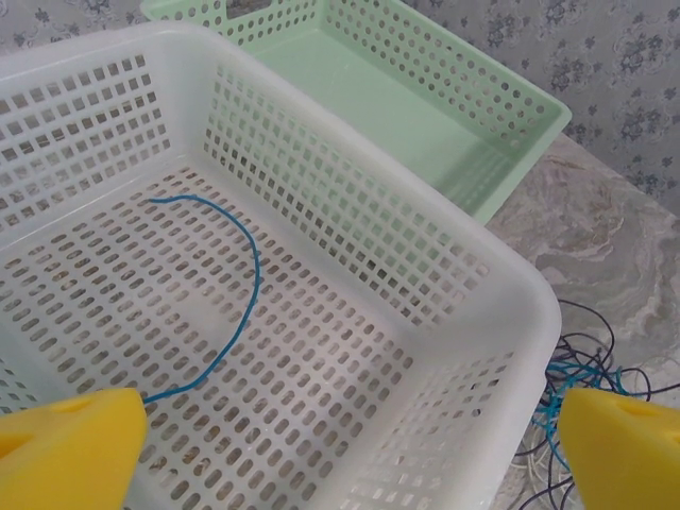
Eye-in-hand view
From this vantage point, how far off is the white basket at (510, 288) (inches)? 10 in
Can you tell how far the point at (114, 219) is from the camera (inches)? 12 in
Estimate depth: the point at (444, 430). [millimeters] 217 mm
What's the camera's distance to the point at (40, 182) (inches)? 11 in
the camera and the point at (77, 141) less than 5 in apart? No
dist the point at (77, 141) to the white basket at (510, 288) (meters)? 0.31 m
